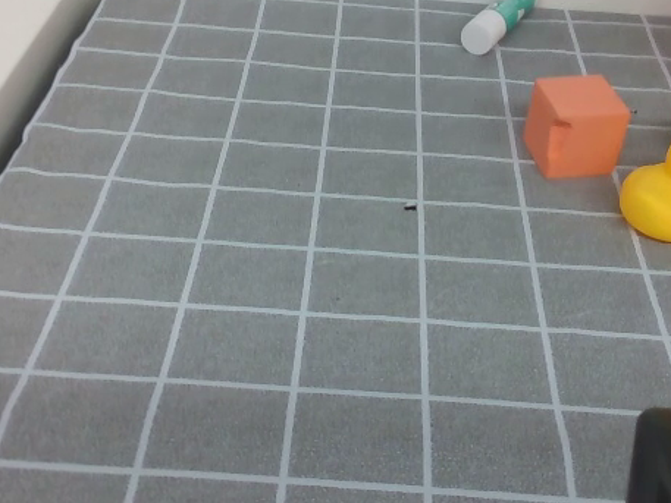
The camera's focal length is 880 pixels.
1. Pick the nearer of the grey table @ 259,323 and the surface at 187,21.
The grey table @ 259,323
